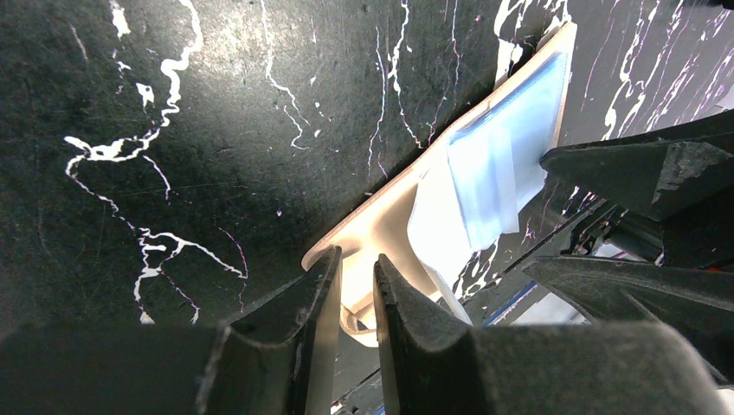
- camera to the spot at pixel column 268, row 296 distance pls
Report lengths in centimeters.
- 14.3 centimeters
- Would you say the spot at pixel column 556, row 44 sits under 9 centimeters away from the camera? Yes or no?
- no
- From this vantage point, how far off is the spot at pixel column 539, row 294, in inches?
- 17.0 inches
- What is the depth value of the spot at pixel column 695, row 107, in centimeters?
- 42.7 centimeters
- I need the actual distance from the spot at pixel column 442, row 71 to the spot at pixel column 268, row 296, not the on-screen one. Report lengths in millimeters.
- 107 millimeters
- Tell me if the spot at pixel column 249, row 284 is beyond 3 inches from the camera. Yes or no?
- yes
